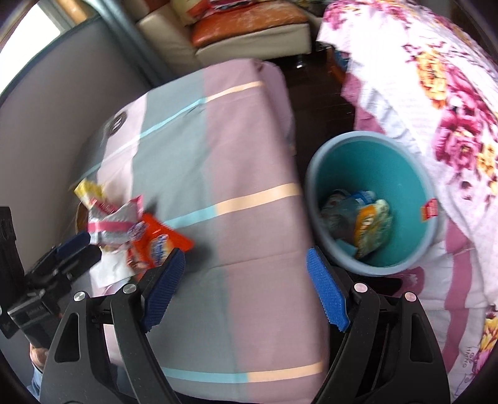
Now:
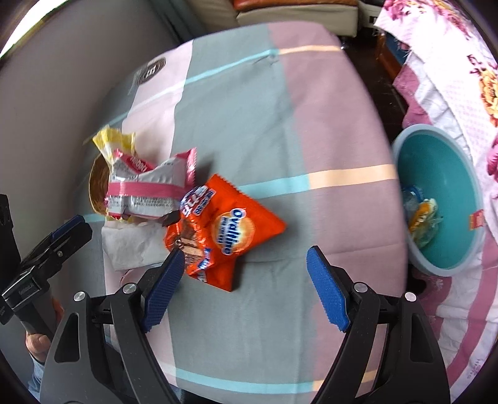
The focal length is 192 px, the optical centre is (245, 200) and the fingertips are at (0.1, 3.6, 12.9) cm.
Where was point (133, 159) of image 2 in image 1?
[103, 204]
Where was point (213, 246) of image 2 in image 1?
[149, 261]
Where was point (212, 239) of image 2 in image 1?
[147, 256]
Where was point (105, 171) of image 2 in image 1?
[87, 213]
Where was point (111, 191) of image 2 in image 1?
[90, 229]
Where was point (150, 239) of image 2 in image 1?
[120, 261]
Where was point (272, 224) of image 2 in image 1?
[185, 244]
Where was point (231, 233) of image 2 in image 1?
[159, 252]
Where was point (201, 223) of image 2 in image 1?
[140, 246]
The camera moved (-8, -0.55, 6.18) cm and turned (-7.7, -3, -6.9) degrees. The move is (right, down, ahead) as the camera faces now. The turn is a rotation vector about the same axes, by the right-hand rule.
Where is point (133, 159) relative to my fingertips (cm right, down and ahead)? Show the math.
In image 1: (103, 204)
Lens distortion: too large to triangulate
Estimated depth ≈ 18.2 cm
Right of the camera ≈ -12.5 cm
Down from the camera ≈ -4.6 cm
From the fingertips = (right, down, depth) − fingertips = (-12.5, -4.6, 18.2) − (0.1, 3.6, 12.9) = (-12.6, -8.2, 5.3) cm
Between the fingers? no
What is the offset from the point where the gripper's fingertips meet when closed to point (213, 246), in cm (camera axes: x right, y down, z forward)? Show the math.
In image 1: (149, 261)
Lens distortion: too large to triangulate
Estimated depth ≈ 13.8 cm
Right of the camera = (x − centre x) × depth / focal length = (213 − 245) × 13.8 / 192 = -2.3 cm
Down from the camera = (y − centre y) × depth / focal length = (246 − 200) × 13.8 / 192 = 3.3 cm
From the fingertips = (right, down, depth) − fingertips = (-2.3, 3.3, 13.8) − (0.1, 3.6, 12.9) = (-2.4, -0.3, 0.9) cm
Between the fingers? maybe
